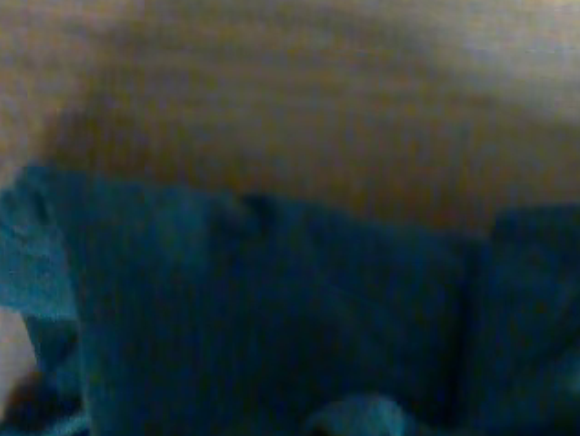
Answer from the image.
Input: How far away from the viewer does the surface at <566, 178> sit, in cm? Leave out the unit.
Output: 19.6
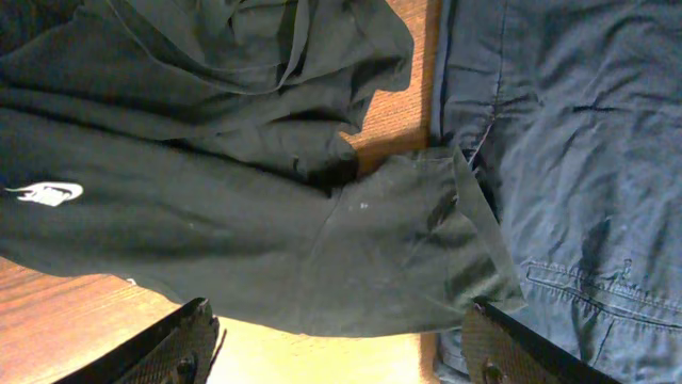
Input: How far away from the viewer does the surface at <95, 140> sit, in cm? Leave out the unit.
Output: 28.0
